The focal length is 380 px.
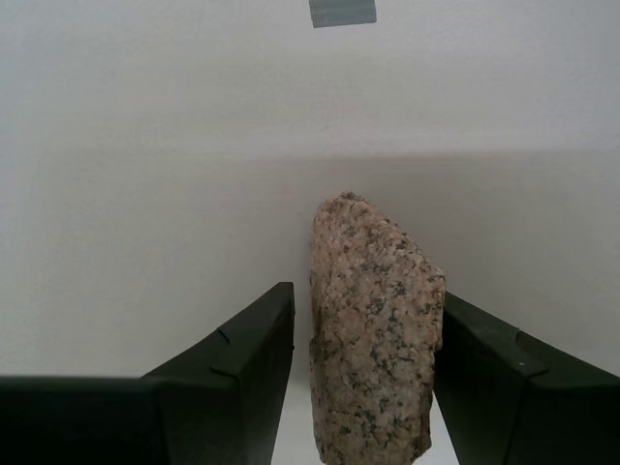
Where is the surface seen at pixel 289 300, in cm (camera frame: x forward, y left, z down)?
(9.3, 0.7, 1.6)

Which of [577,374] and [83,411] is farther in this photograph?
[577,374]

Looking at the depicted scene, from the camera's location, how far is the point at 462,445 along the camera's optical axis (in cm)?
7.8

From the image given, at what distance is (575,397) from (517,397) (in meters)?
0.013

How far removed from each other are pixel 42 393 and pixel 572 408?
0.196ft

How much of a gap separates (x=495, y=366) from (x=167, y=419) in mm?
53

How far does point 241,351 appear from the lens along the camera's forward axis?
0.066 meters

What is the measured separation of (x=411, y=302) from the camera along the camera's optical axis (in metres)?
0.078

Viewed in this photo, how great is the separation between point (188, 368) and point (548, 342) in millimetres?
104

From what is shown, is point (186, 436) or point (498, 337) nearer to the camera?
point (186, 436)

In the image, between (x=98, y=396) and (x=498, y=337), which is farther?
(x=498, y=337)

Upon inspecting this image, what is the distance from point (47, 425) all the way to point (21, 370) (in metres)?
0.106

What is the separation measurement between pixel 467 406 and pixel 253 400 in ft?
0.139

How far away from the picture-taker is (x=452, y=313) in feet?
0.274

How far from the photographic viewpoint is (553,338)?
112 mm

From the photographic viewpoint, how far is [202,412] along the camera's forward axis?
0.045 metres

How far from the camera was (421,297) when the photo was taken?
77mm

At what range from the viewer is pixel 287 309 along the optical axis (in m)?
0.089

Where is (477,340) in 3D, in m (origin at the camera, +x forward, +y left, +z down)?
(0.071, -0.030, 0.019)

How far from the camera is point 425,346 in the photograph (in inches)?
2.96

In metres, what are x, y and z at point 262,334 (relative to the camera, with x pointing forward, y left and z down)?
(0.072, 0.011, 0.019)
